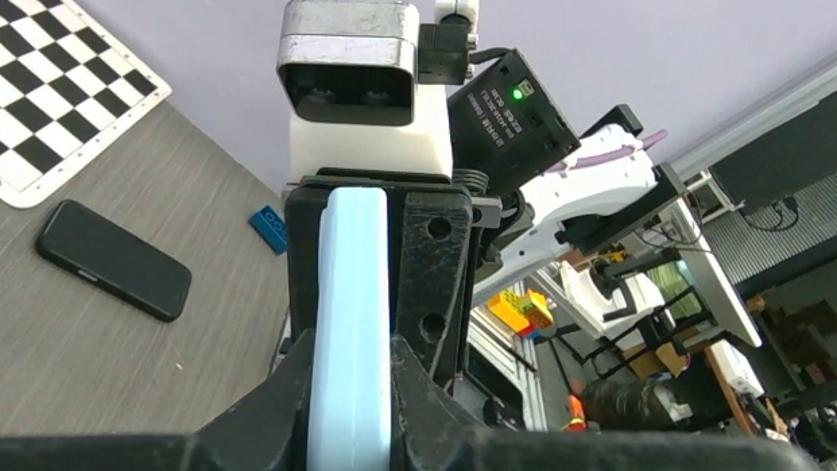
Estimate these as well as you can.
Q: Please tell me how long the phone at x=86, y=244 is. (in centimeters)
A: 15.1 centimeters.
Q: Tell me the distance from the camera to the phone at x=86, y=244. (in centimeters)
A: 56.1 centimeters.
